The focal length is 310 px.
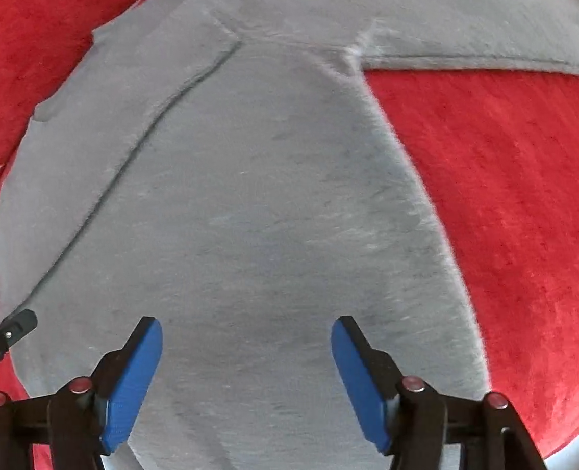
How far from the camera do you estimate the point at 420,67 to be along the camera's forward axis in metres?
0.130

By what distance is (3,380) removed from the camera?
0.294 metres

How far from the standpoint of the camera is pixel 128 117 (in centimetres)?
18.1

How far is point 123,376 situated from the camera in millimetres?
73

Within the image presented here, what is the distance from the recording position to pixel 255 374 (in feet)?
0.504

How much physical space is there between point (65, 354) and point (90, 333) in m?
0.054

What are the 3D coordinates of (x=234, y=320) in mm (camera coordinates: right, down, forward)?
(-28, 45, 157)

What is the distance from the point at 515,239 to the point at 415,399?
0.316 ft

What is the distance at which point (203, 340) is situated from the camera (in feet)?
0.535

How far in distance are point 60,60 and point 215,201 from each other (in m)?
0.280

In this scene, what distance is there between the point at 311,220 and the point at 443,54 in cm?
11.1

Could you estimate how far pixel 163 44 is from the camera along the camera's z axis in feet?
0.578

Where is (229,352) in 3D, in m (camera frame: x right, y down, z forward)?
(-0.031, 0.063, 0.158)

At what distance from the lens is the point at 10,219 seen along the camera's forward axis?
0.246 m

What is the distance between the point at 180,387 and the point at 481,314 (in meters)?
0.172

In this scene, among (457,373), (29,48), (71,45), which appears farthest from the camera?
(71,45)

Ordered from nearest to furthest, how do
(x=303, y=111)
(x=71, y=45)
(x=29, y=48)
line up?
(x=303, y=111) → (x=29, y=48) → (x=71, y=45)

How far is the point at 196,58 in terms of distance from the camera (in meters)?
0.164

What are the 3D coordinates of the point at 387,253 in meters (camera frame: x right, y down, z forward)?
(0.043, 0.008, 0.133)

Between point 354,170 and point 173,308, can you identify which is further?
point 173,308

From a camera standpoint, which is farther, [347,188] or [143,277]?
[143,277]

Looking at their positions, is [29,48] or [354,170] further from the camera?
[29,48]

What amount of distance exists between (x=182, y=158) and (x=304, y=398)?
147 mm
